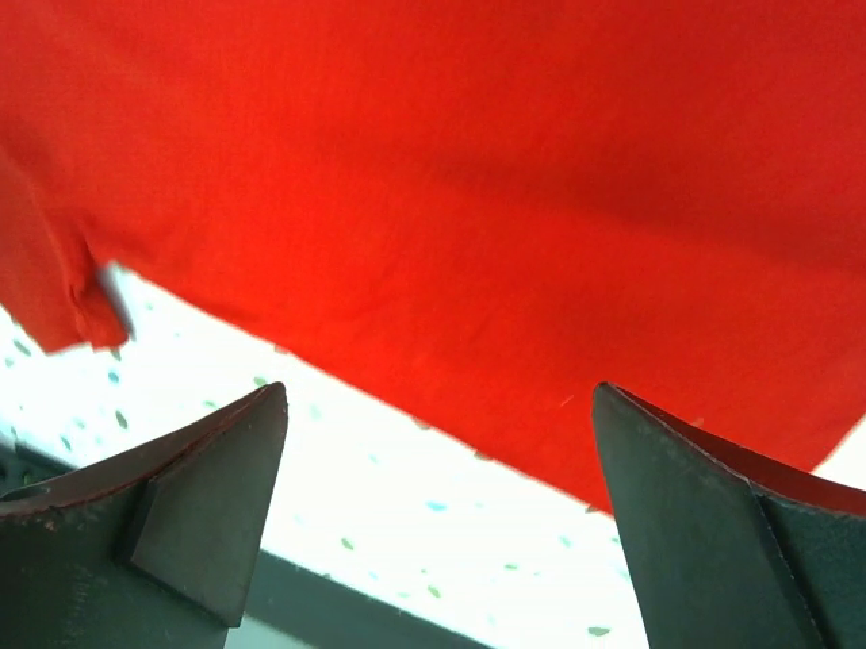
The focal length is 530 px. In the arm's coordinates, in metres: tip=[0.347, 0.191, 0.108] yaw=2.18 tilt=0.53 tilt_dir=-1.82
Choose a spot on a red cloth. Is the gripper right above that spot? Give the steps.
Red cloth: at (489, 208)
Going straight down, the gripper lands at: (521, 276)
Offset right in the image: about -0.015 m
Offset up in the image: about 0.028 m
Image right, in the arm's axes = (cos(yaw), sin(yaw)) = (cos(2.18), sin(2.18)) = (-0.572, 0.820)
Image up, in the arm's axes = (-sin(yaw), cos(yaw)) = (-0.820, -0.572)
Move = offset right * image right + offset up * image up = -0.015 * (-0.572, 0.820) + 0.028 * (-0.820, -0.572) = (-0.014, -0.028) m
Goal = tip + move = (0.347, 0.191) + (-0.014, -0.028) = (0.333, 0.163) m
Length of the move = sqrt((-0.014)^2 + (-0.028)^2) = 0.031 m
Lined up (within 0.02 m)? 0.031 >= 0.02, so no
